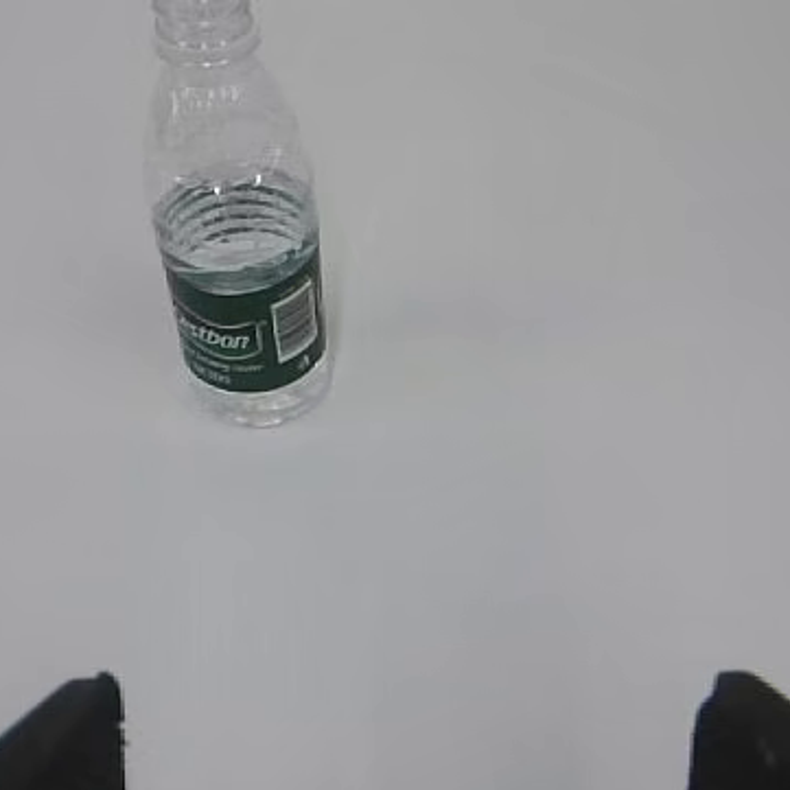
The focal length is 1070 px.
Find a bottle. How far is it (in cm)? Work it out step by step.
Position in the image: (239, 217)
Opposite edges: (151, 219), (314, 203)
Apparent size = √((314 − 151)² + (219 − 203)²) = 164 px
True size ≈ 5.7 cm
Distance = focal length × true size ÷ apparent size = 1070 × 5.7 ÷ 164 = 37.2 cm
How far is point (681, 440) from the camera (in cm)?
43.8
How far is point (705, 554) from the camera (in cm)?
40.4
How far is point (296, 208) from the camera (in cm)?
37.7
